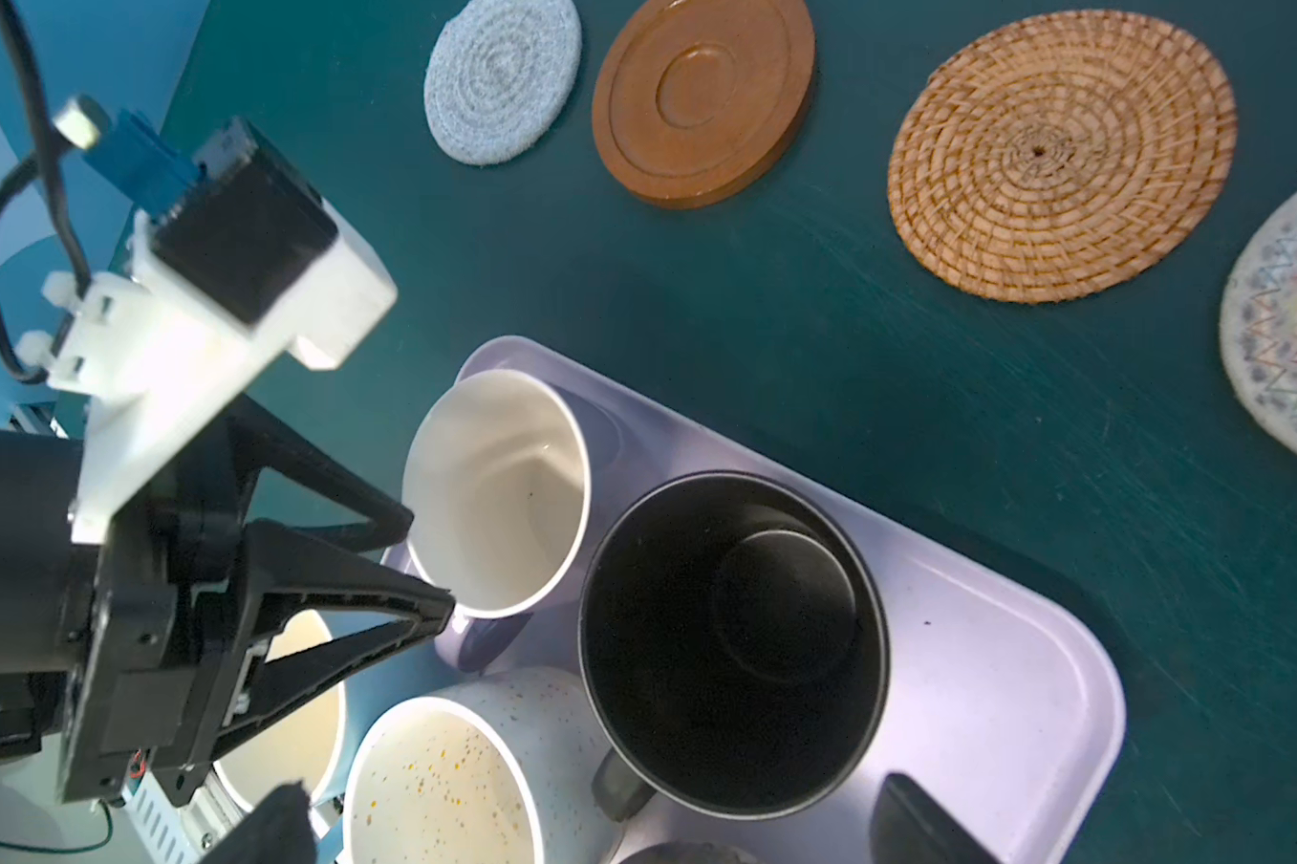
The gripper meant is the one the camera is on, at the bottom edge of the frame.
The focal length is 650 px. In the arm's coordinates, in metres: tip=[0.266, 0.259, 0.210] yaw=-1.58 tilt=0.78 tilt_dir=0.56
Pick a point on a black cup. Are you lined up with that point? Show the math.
Black cup: at (735, 650)
Going straight down, the gripper lands at: (786, 654)
Error right in the image ≈ -0.021 m
Error up in the image ≈ 0.001 m
Image right, in the arm's axes = (cos(yaw), sin(yaw)) = (cos(-1.58), sin(-1.58)) = (-0.009, -1.000)
Image up, in the arm's axes = (-sin(yaw), cos(yaw)) = (1.000, -0.009)
Move = error right * image right + error up * image up = -0.021 * (-0.009, -1.000) + 0.001 * (1.000, -0.009) = (0.001, 0.021) m
New position = tip + move = (0.266, 0.259) + (0.001, 0.021) = (0.267, 0.280) m
Distance to move = sqrt(0.001^2 + 0.021^2) = 0.021 m
Lined up (within 0.02 m)? 0.021 >= 0.02, so no
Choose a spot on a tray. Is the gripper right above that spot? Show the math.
Tray: at (1003, 725)
Going straight down, the gripper lands at: (786, 654)
Error right in the image ≈ 0.072 m
Error up in the image ≈ -0.020 m
Image right, in the arm's axes = (cos(yaw), sin(yaw)) = (cos(-1.58), sin(-1.58)) = (-0.009, -1.000)
Image up, in the arm's axes = (-sin(yaw), cos(yaw)) = (1.000, -0.009)
Move = error right * image right + error up * image up = 0.072 * (-0.009, -1.000) + (-0.020) * (1.000, -0.009) = (-0.021, -0.072) m
New position = tip + move = (0.266, 0.259) + (-0.021, -0.072) = (0.245, 0.187) m
Distance to move = sqrt((-0.021)^2 + (-0.072)^2) = 0.075 m
Lined up (within 0.02 m)? 0.075 >= 0.02, so no
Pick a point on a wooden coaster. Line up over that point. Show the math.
Wooden coaster: at (1066, 140)
Going straight down, the gripper lands at: (786, 654)
Error right in the image ≈ 0.111 m
Error up in the image ≈ 0.181 m
Image right, in the arm's axes = (cos(yaw), sin(yaw)) = (cos(-1.58), sin(-1.58)) = (-0.009, -1.000)
Image up, in the arm's axes = (-sin(yaw), cos(yaw)) = (1.000, -0.009)
Move = error right * image right + error up * image up = 0.111 * (-0.009, -1.000) + 0.181 * (1.000, -0.009) = (0.180, -0.113) m
New position = tip + move = (0.266, 0.259) + (0.180, -0.113) = (0.446, 0.146) m
Distance to move = sqrt(0.180^2 + (-0.113)^2) = 0.213 m
Lined up to begin with (within 0.02 m)? 0.213 >= 0.02, so no
